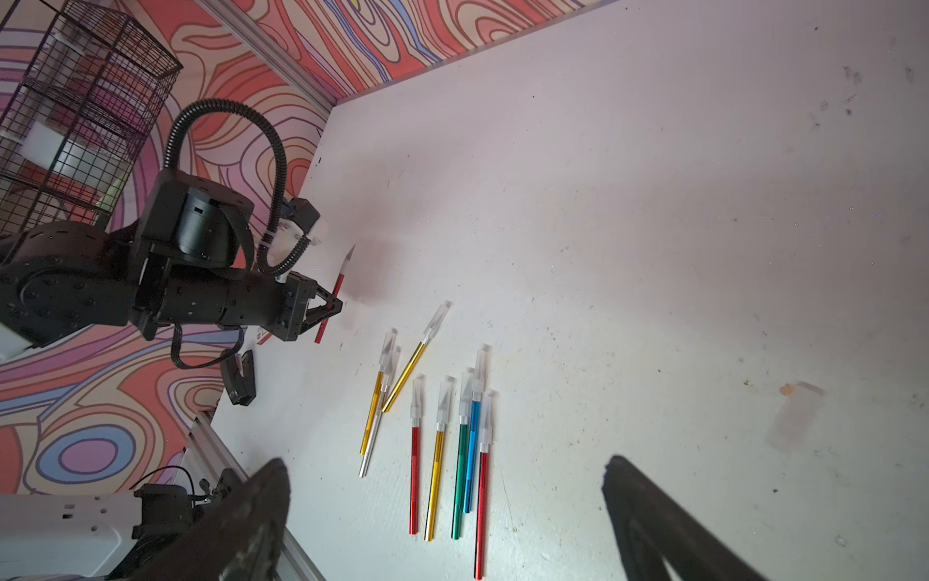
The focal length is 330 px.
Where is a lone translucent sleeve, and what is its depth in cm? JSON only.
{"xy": [796, 418], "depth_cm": 20.8}
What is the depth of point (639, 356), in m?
0.267
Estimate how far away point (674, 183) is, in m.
0.293
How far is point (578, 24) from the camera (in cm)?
41.8
